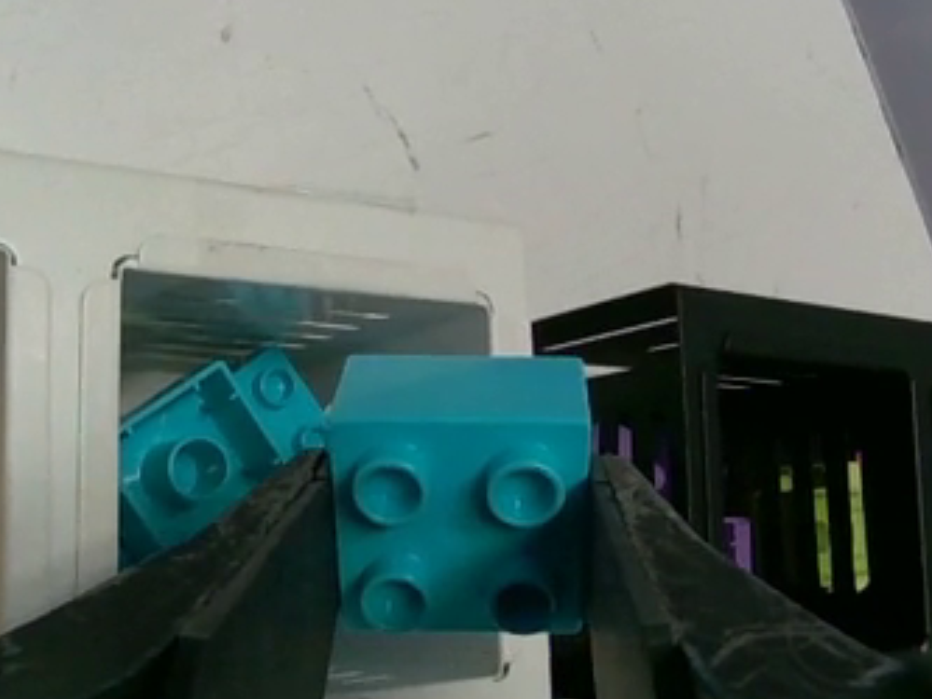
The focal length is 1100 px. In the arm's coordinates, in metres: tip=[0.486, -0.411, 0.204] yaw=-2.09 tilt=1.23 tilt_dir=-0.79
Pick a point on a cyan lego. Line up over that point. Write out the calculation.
Cyan lego: pixel (454, 454)
Where the gripper would land: (460, 477)
Offset right in the image ≈ -0.009 m
Offset up in the image ≈ 0.001 m
Image right, in the arm's axes = (cos(yaw), sin(yaw)) = (cos(-2.09), sin(-2.09)) = (-0.496, -0.868)
Image up, in the arm's axes = (-sin(yaw), cos(yaw)) = (0.868, -0.496)
Move = offset right × image right + offset up × image up = -0.009 × (-0.496, -0.868) + 0.001 × (0.868, -0.496) = (0.005, 0.007) m
New position = tip + move = (0.486, -0.411) + (0.005, 0.007) = (0.491, -0.404) m
Distance to move = √(0.005² + 0.007²) = 0.009 m
Lined up before the move (within 0.02 m)? 0.009 < 0.02, so yes
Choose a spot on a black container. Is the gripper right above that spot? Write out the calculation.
Black container: pixel (897, 471)
Where the gripper would land: (460, 477)
Offset right in the image ≈ 0.183 m
Offset up in the image ≈ 0.024 m
Image right, in the arm's axes = (cos(yaw), sin(yaw)) = (cos(-2.09), sin(-2.09)) = (-0.496, -0.868)
Image up, in the arm's axes = (-sin(yaw), cos(yaw)) = (0.868, -0.496)
Move = offset right × image right + offset up × image up = 0.183 × (-0.496, -0.868) + 0.024 × (0.868, -0.496) = (-0.070, -0.171) m
New position = tip + move = (0.486, -0.411) + (-0.070, -0.171) = (0.416, -0.582) m
Distance to move = √((-0.070)² + (-0.171)²) = 0.185 m
Lined up (within 0.02 m)? 0.185 ≥ 0.02, so no
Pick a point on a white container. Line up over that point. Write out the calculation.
White container: pixel (12, 300)
Where the gripper would land: (460, 477)
Offset right in the image ≈ -0.048 m
Offset up in the image ≈ 0.030 m
Image right, in the arm's axes = (cos(yaw), sin(yaw)) = (cos(-2.09), sin(-2.09)) = (-0.496, -0.868)
Image up, in the arm's axes = (-sin(yaw), cos(yaw)) = (0.868, -0.496)
Move = offset right × image right + offset up × image up = -0.048 × (-0.496, -0.868) + 0.030 × (0.868, -0.496) = (0.050, 0.027) m
New position = tip + move = (0.486, -0.411) + (0.050, 0.027) = (0.536, -0.384) m
Distance to move = √(0.050² + 0.027²) = 0.057 m
Lined up before the move (within 0.02 m)? 0.057 ≥ 0.02, so no
